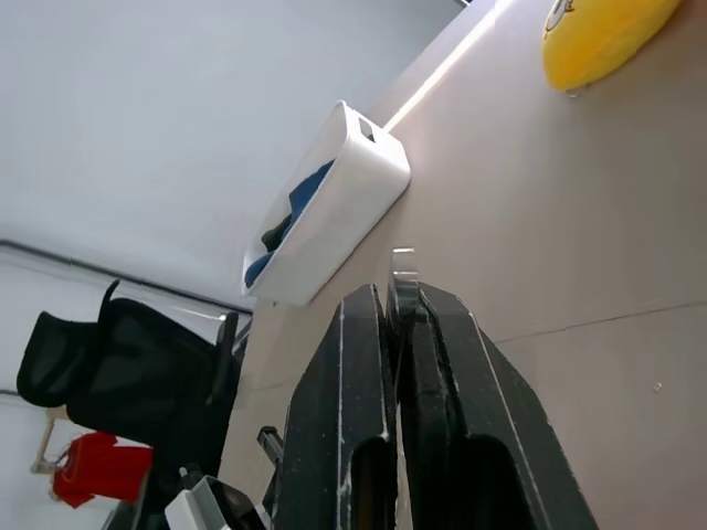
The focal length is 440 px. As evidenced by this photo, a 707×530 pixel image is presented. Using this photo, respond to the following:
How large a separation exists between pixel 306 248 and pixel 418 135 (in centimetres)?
18.1

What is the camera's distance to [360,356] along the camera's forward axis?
0.068 metres

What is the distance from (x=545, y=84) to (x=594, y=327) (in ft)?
0.674

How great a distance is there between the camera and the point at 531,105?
0.348 meters

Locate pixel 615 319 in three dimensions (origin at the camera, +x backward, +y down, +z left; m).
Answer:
(-0.230, 0.029, -0.142)

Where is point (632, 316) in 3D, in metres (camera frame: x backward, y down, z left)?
(-0.224, 0.026, -0.147)

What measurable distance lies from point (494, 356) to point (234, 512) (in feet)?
0.761

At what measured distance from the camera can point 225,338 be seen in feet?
3.290

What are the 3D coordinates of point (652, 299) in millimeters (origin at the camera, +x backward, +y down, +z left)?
(-218, 17, -153)

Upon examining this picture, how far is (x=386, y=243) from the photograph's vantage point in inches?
18.72

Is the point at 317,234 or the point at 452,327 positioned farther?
the point at 317,234

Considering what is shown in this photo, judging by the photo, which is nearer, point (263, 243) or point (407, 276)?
point (407, 276)

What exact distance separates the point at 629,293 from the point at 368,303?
20.6cm

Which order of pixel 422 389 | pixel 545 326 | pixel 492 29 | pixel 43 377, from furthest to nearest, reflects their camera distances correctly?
1. pixel 43 377
2. pixel 492 29
3. pixel 545 326
4. pixel 422 389

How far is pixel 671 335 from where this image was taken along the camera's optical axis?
0.674ft

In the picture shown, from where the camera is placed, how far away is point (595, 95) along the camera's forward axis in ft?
0.970

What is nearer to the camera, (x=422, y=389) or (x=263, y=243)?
(x=422, y=389)

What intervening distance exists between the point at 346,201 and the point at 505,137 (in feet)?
0.542

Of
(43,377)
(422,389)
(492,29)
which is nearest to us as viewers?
(422,389)

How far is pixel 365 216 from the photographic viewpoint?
18.86 inches

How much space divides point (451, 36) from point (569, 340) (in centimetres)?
41.9

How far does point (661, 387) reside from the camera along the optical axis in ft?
0.659

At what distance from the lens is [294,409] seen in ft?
0.211
